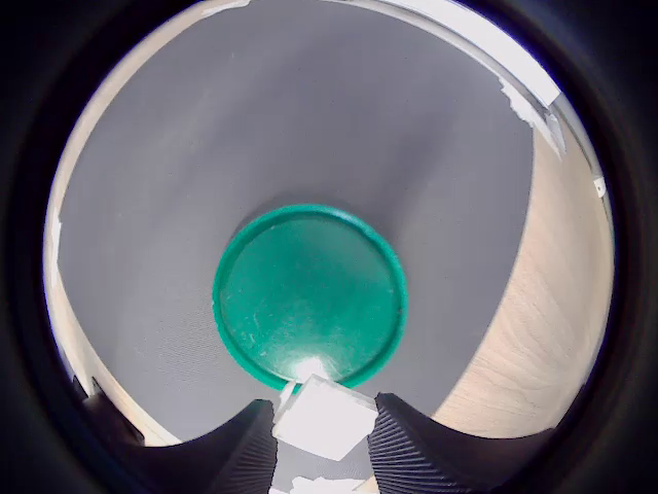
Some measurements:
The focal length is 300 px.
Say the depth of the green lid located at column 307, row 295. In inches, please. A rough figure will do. 5in
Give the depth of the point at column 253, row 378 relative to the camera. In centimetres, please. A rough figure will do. 13cm
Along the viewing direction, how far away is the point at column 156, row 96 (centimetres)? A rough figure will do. 13cm
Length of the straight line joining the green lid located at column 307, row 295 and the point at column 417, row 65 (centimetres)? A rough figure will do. 17cm
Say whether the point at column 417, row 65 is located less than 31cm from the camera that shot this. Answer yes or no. Yes
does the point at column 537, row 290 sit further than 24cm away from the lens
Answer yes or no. No
